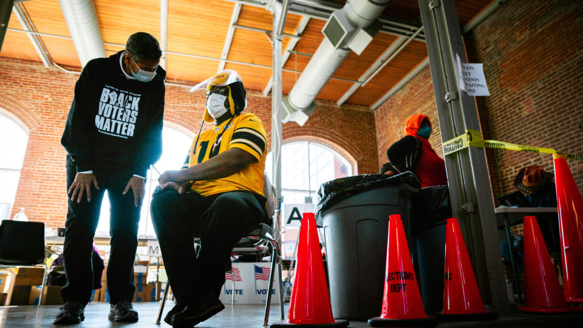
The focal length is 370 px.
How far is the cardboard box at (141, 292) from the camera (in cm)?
607.8
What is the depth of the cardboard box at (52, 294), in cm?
479.3
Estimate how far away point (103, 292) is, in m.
5.867
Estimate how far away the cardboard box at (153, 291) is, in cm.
623.4
